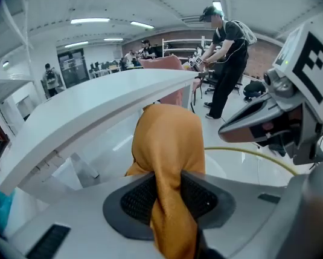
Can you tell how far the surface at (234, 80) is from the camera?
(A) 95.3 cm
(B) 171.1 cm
(A)
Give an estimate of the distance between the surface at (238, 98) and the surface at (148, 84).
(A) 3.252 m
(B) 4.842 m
(A)
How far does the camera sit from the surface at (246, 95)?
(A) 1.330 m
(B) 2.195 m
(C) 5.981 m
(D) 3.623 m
(B)
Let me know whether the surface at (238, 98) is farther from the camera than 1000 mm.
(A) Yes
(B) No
(A)
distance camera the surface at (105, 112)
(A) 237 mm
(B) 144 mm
(B)
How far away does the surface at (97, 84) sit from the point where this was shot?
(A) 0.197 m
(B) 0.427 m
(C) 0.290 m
(C)
